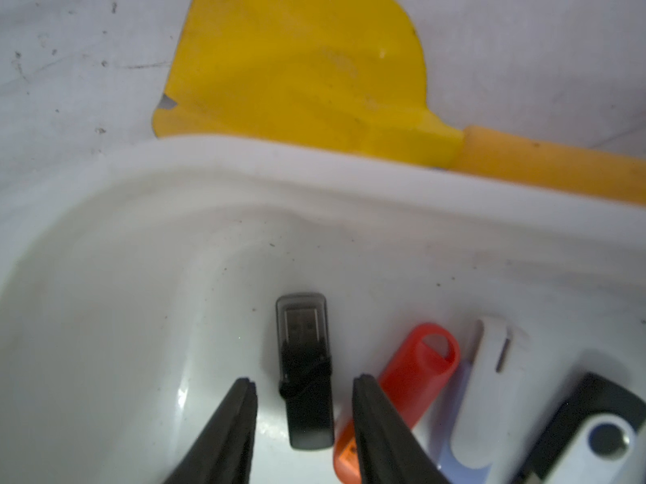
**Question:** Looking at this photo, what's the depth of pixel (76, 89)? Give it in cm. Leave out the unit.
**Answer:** 10.7

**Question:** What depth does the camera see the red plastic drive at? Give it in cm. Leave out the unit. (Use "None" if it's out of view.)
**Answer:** 9.8

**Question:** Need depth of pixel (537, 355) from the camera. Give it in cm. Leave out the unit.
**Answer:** 10.5

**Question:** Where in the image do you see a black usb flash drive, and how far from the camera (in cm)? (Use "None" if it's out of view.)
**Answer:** (305, 356), 10.0 centimeters

